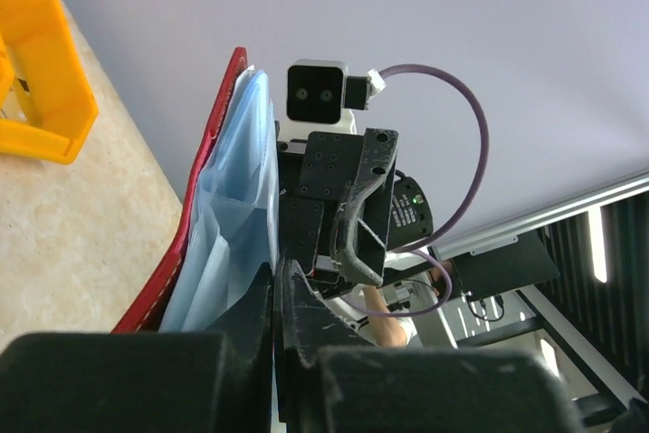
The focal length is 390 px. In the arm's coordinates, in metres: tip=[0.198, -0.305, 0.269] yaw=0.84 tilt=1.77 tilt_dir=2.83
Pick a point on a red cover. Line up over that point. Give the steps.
Red cover: pixel (142, 317)
Going straight down, the gripper lands: left of the image
Gap right in the image ≈ -0.028 m, after correcting for the viewing angle (in raw pixels, the point is right of the landing spot)
Gap up in the image ≈ -0.049 m
Image right, in the arm's axes = (cos(yaw), sin(yaw)) = (cos(0.84), sin(0.84)) = (0.667, 0.745)
Image up, in the arm's axes = (-sin(yaw), cos(yaw)) = (-0.745, 0.667)
Move = gap right × image right + gap up × image up = -0.028 × (0.667, 0.745) + (-0.049) × (-0.745, 0.667) = (0.018, -0.054) m
Goal = tip + move = (0.198, -0.305) + (0.018, -0.054) = (0.216, -0.359) m
Distance to move = √(0.018² + (-0.054)²) = 0.057 m
Lined up before the move (within 0.02 m)? 0.057 ≥ 0.02, so no
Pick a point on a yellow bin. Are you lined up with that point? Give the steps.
Yellow bin: pixel (9, 131)
Going straight down, the gripper lands: left of the image
Gap right in the image ≈ -0.114 m, after correcting for the viewing angle (in raw pixels, the point is right of the landing spot)
Gap up in the image ≈ 0.207 m
Image right, in the arm's axes = (cos(yaw), sin(yaw)) = (cos(0.84), sin(0.84)) = (0.667, 0.745)
Image up, in the arm's axes = (-sin(yaw), cos(yaw)) = (-0.745, 0.667)
Move = gap right × image right + gap up × image up = -0.114 × (0.667, 0.745) + 0.207 × (-0.745, 0.667) = (-0.230, 0.053) m
Goal = tip + move = (0.198, -0.305) + (-0.230, 0.053) = (-0.032, -0.252) m
Distance to move = √((-0.230)² + 0.053²) = 0.236 m
Lined up (within 0.02 m)? 0.236 ≥ 0.02, so no
